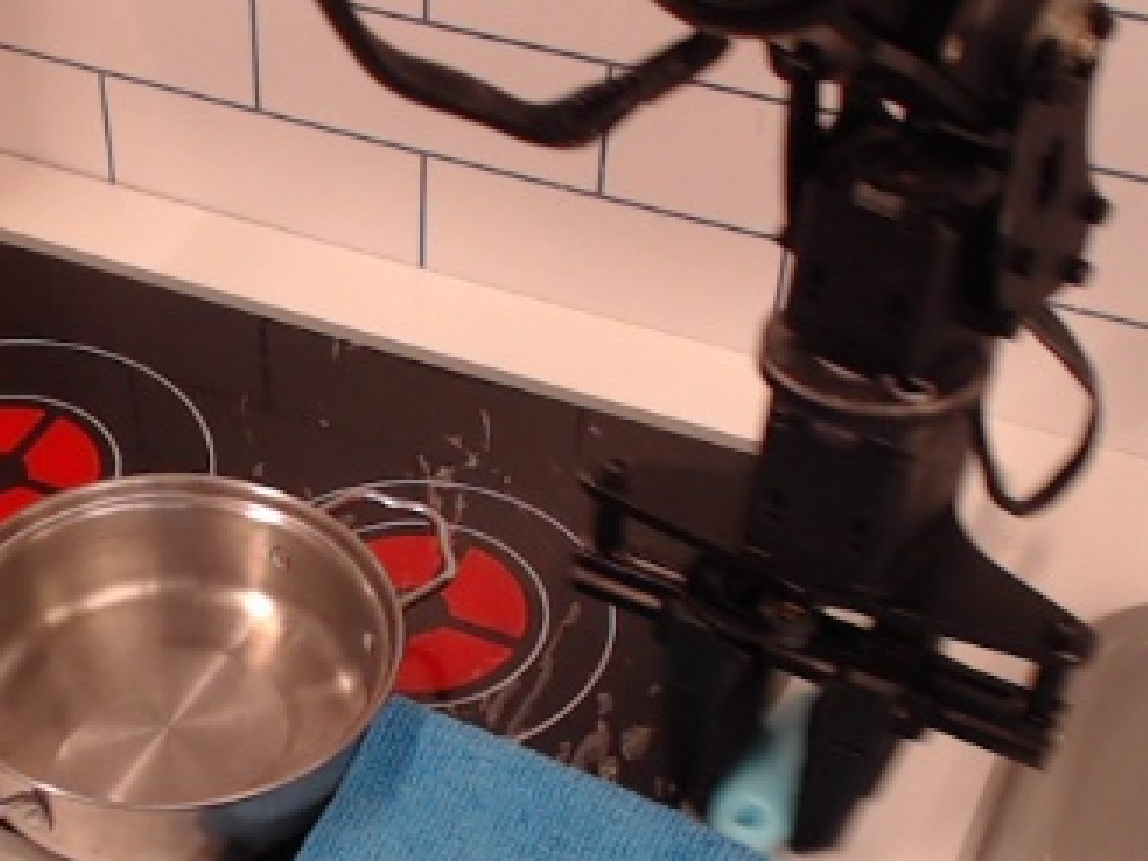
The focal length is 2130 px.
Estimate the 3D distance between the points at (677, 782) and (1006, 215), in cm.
14.4
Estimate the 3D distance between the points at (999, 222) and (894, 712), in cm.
9.9
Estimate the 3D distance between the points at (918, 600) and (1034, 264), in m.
0.068
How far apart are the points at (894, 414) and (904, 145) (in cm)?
4.7
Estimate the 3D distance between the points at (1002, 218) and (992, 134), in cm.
3.6
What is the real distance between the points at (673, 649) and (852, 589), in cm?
4.1
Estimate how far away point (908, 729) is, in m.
0.418
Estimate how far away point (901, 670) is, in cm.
40.4
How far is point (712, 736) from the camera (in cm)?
43.1
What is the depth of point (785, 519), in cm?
39.7
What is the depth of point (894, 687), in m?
0.401
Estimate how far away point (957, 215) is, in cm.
34.8
